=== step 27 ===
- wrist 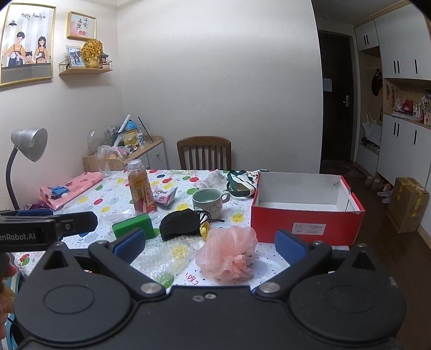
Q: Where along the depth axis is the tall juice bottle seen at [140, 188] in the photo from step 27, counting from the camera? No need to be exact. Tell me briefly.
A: Around 23 inches.
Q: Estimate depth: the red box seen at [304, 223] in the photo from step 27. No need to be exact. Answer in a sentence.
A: The depth is 16 inches.
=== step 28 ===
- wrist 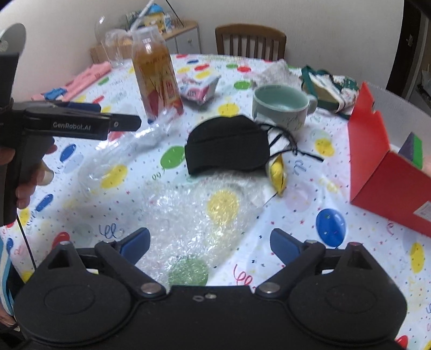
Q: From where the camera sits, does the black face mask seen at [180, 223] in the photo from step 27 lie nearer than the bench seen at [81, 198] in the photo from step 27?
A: Yes.
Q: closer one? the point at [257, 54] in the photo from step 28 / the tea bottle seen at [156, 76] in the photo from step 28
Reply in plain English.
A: The tea bottle seen at [156, 76] in the photo from step 28, it seems.
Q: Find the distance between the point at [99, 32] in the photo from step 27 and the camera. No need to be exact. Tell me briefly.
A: Looks like 42 inches.
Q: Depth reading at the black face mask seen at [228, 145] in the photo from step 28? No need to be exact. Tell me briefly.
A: Close to 10 inches.
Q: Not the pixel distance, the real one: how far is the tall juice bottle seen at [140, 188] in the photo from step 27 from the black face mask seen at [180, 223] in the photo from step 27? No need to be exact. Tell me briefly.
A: Around 7 inches.
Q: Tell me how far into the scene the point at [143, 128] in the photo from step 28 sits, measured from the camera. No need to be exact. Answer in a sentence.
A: The depth is 14 inches.
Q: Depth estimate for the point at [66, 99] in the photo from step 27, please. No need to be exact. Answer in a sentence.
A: It's roughly 37 inches from the lens.
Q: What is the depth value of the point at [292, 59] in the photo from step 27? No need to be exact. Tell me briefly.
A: Looks like 46 inches.
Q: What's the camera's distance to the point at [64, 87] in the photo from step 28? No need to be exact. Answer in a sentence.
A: It's 25 inches away.
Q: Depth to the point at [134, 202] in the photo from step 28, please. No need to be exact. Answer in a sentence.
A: It's about 10 inches away.
